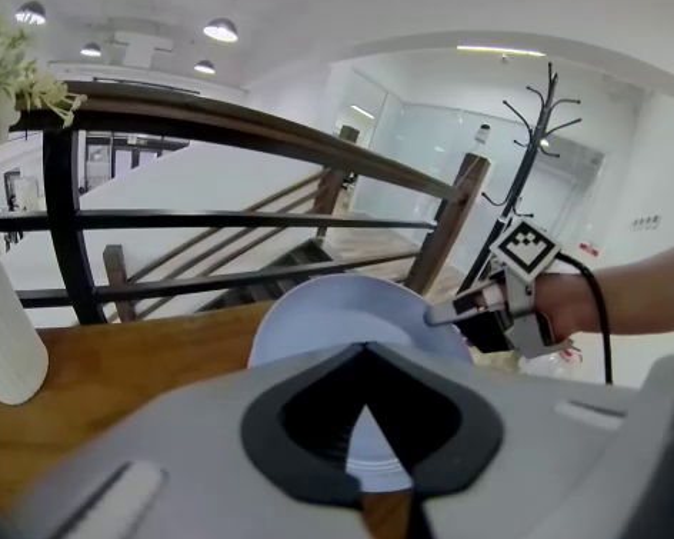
Seen from the camera, the point at (450,162) lies at a depth of 2.78 metres.
For the point at (174,126) versus the point at (216,130), the deeper object is the point at (216,130).
A string stretched from the point at (386,105) to the point at (200,340) would measure 4.19 metres.
The camera is separated from the point at (386,105) by 3.04 metres.
In this image, the depth of the point at (200,340) is roughly 0.26 metres.
